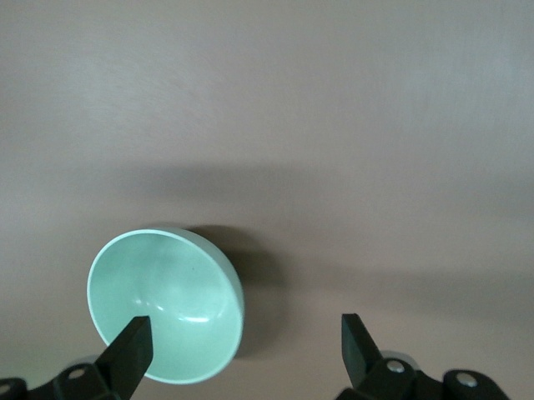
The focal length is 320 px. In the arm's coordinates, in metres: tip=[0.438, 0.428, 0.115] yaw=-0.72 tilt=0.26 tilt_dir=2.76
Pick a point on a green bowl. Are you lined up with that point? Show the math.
Green bowl: at (167, 304)
Where the gripper would land: (289, 242)
Gap right in the picture ≈ -0.116 m
Gap up in the picture ≈ -0.067 m
Picture right, in the arm's axes = (cos(yaw), sin(yaw)) = (cos(-0.72), sin(-0.72)) = (0.752, -0.659)
Picture up, in the arm's axes = (-sin(yaw), cos(yaw)) = (0.659, 0.752)
Move = gap right · picture right + gap up · picture up = -0.116 · (0.752, -0.659) + (-0.067) · (0.659, 0.752) = (-0.131, 0.026) m
Goal = tip + move = (0.438, 0.428) + (-0.131, 0.026) = (0.307, 0.454) m
Distance to move = √((-0.131)² + 0.026²) = 0.134 m
Lined up (within 0.02 m)? 0.134 ≥ 0.02, so no
